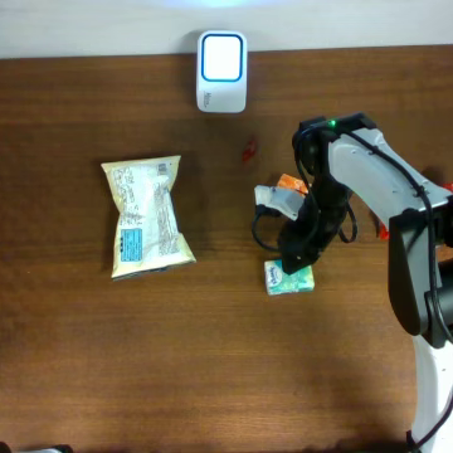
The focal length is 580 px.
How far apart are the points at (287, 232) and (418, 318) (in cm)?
29.9
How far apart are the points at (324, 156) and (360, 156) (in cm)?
7.6
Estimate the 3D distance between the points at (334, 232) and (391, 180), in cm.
25.2
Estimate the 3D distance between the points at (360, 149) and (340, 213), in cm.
16.2
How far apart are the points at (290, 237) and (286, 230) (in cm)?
1.1
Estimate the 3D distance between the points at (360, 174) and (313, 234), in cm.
19.5
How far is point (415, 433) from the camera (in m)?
0.69
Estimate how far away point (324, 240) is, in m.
0.83
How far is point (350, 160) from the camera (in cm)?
66.5
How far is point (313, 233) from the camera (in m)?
0.83
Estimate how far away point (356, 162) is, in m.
0.65
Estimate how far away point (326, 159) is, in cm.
71.5
